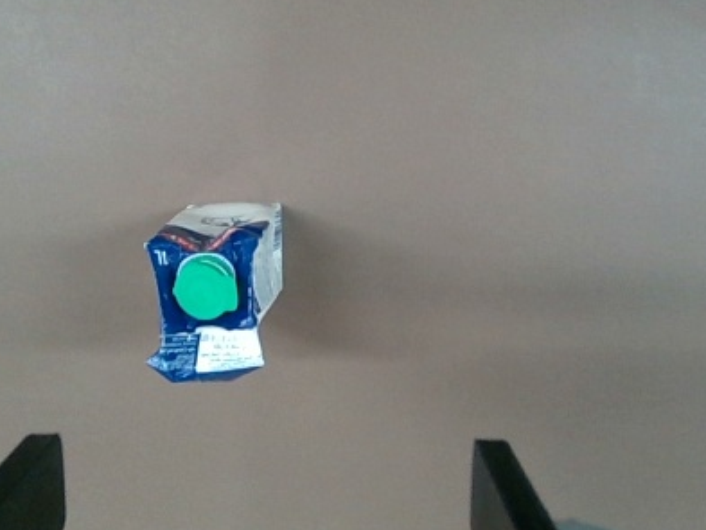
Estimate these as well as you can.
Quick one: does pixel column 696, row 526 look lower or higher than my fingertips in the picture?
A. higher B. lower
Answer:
B
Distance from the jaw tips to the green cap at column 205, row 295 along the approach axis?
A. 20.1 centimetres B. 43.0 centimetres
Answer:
A
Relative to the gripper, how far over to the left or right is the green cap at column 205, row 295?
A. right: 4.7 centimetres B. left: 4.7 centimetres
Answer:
B
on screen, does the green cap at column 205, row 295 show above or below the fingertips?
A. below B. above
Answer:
B
